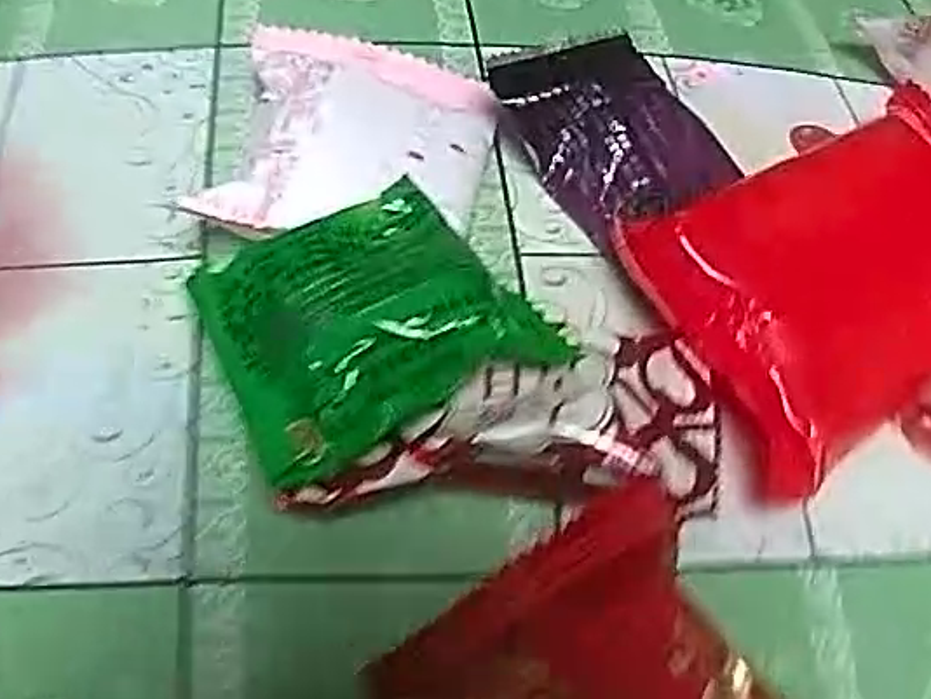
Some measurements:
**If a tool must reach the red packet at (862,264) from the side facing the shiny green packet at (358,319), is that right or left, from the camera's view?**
Left

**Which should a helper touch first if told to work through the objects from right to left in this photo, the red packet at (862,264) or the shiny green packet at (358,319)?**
The red packet

